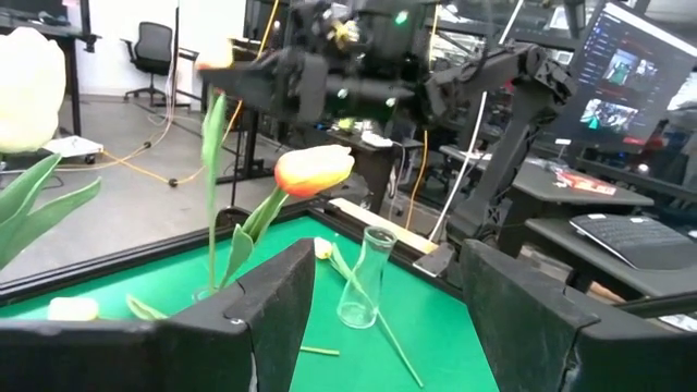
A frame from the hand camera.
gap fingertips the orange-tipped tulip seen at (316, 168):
11.3cm
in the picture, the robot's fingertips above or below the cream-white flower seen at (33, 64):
below
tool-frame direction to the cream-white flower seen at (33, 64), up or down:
up
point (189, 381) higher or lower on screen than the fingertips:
lower
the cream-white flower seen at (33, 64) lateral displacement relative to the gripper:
14.9cm left
